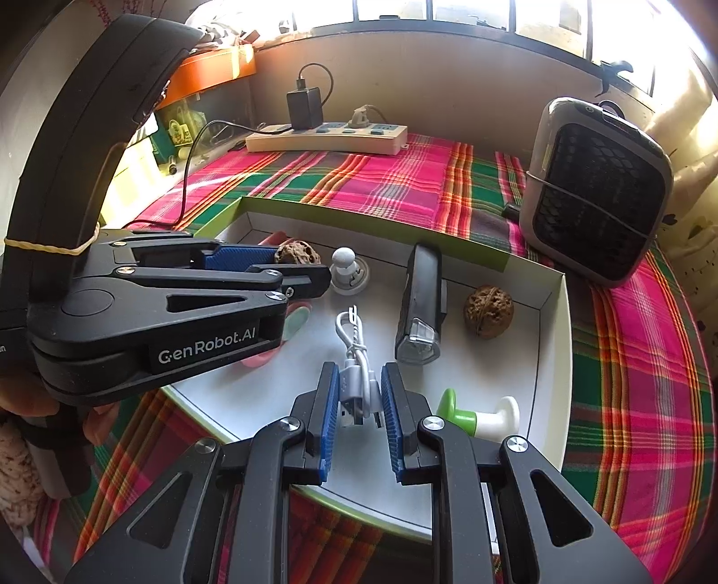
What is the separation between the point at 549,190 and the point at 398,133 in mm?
236

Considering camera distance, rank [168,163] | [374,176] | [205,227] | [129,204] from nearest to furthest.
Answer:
1. [205,227]
2. [374,176]
3. [129,204]
4. [168,163]

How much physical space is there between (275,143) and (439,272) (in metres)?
0.357

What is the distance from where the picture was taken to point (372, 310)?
162 millimetres

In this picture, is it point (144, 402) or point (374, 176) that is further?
point (374, 176)

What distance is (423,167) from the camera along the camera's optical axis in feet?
0.972

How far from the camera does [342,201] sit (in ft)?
0.806

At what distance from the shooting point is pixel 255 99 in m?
0.468

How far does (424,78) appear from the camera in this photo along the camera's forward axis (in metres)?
0.346

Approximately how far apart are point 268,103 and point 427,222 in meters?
0.516

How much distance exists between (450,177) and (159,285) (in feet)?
0.978

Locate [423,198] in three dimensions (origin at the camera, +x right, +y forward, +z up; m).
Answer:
(0.063, 0.246, 0.098)

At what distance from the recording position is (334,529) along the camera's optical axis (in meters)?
0.090

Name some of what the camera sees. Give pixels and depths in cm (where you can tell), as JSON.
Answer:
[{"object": "black lamp", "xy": [420, 306], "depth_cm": 12.8}, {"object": "white cable", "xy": [356, 354]}]

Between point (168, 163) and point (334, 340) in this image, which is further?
point (168, 163)

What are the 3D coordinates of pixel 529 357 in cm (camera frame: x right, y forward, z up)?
(9.8, 13.3, -3.2)

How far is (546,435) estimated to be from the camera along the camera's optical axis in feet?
0.295

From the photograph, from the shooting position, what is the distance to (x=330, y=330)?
15.5cm
